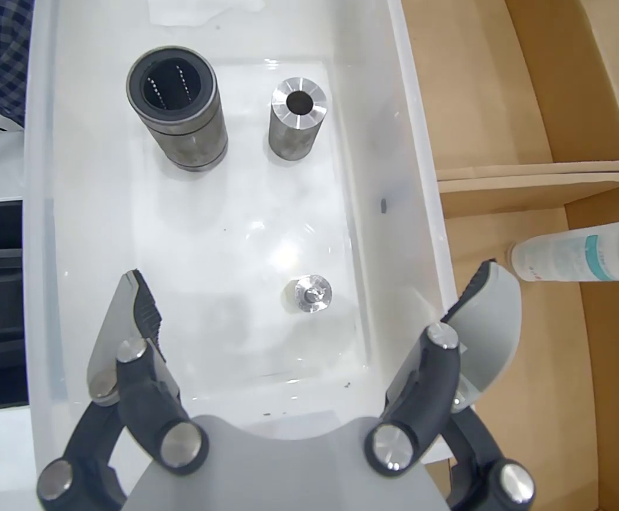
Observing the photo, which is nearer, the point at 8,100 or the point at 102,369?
the point at 102,369

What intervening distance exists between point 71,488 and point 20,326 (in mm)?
588

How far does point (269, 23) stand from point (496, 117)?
0.228 meters

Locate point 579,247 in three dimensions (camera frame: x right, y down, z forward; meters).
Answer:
(0.193, -0.005, 0.197)

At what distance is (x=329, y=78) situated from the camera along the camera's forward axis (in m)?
0.250

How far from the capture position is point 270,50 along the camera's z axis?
0.232m

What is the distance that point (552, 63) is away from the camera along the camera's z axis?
26.3cm

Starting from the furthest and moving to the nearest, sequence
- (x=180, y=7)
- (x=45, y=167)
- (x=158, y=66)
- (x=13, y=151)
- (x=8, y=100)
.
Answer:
(x=13, y=151) > (x=8, y=100) > (x=180, y=7) > (x=158, y=66) > (x=45, y=167)

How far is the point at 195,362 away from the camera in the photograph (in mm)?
210

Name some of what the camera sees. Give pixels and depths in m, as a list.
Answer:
- smaller bored sleeve [297,119]: 0.186 m
- small silver fitting [312,294]: 0.179 m
- large dark bearing [175,111]: 0.155 m

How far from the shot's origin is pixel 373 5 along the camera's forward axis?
0.170 m

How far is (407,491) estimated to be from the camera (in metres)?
0.052

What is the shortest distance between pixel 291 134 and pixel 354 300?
137 millimetres

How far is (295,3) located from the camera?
0.195 m

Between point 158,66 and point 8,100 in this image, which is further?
point 8,100

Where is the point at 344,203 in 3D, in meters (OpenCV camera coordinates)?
(0.028, -0.044, 0.242)

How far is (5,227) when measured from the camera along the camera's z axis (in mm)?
438

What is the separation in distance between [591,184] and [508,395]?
7.36 inches
